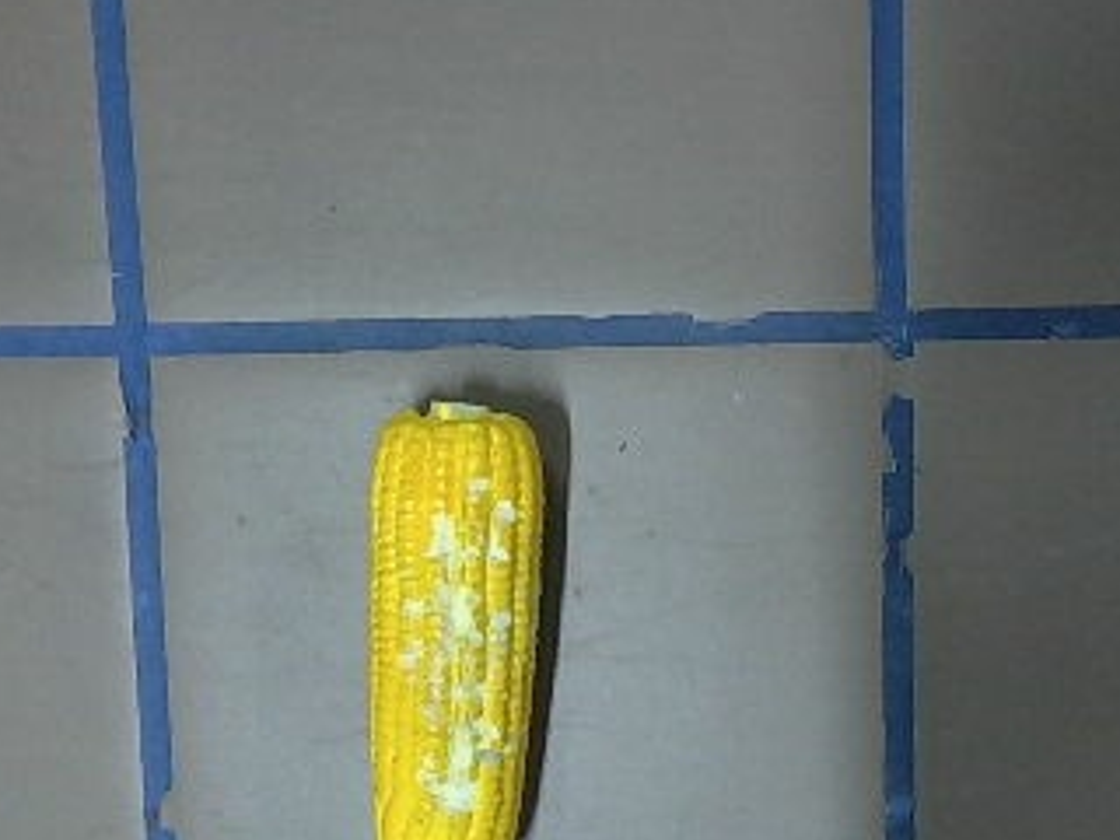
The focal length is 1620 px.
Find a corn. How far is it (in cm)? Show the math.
Pixel: (460, 463)
Opposite edges: (372, 698), (530, 698)
Span in pixels = 530 − 372 = 158 px
True span ≈ 4.7 cm
Depth = focal length × true span / span in pixels = 1620 × 4.7 / 158 = 48.2 cm
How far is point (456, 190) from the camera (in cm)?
50.4
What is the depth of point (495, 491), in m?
0.475
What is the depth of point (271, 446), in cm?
51.4
